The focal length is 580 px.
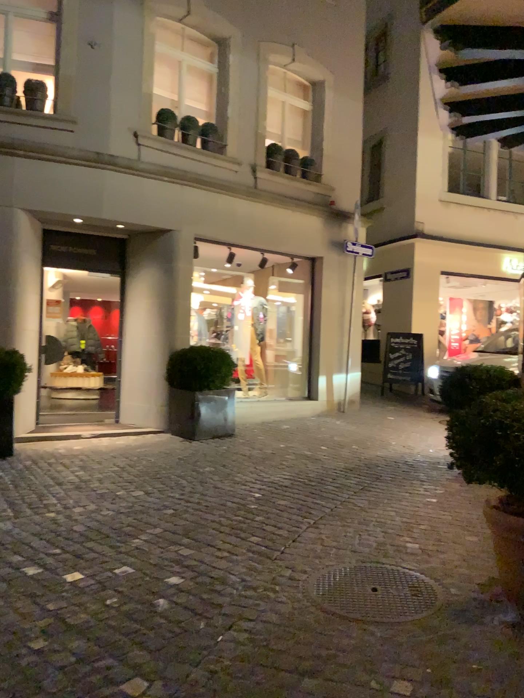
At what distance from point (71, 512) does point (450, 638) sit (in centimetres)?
262

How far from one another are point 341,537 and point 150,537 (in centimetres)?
120

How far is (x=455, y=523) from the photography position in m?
3.93

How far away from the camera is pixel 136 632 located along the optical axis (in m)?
2.50

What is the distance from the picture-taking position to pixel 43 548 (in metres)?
3.38

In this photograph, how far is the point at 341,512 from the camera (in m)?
4.15

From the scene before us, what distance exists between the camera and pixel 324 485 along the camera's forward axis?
4.84 meters

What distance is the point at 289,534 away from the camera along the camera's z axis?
3.71 metres

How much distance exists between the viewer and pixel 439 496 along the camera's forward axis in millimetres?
4520

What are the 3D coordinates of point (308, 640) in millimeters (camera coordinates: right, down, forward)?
(202, 1274, 2463)

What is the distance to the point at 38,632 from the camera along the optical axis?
2471 mm

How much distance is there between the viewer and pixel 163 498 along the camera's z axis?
14.4 ft

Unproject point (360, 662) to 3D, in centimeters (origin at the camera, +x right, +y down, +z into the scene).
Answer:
(39, 127, 229)

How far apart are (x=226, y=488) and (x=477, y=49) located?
357 centimetres

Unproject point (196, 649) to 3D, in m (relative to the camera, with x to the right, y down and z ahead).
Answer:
(-0.27, 1.27, 2.39)
